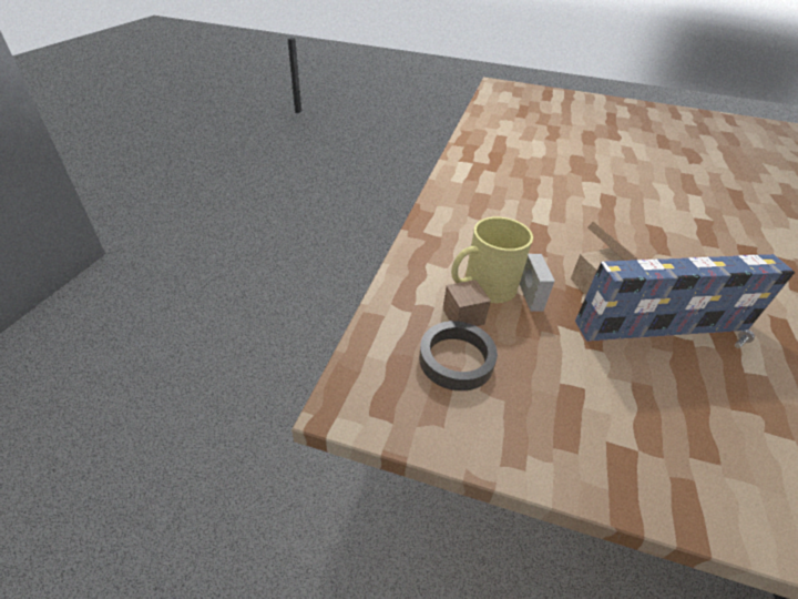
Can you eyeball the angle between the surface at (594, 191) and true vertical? approximately 90 degrees
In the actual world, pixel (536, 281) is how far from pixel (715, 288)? approximately 9 inches
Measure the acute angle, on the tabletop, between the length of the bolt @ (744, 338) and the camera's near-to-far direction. approximately 48 degrees
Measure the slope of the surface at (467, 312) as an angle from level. approximately 90 degrees
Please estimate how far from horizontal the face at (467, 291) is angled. approximately 0 degrees
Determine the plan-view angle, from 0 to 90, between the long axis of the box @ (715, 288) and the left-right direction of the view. approximately 8 degrees
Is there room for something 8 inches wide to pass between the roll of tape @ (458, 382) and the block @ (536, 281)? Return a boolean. false
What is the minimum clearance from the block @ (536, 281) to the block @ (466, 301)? approximately 3 inches
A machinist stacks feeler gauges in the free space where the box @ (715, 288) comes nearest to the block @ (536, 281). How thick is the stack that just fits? approximately 2 inches
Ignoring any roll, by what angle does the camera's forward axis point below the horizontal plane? approximately 42 degrees
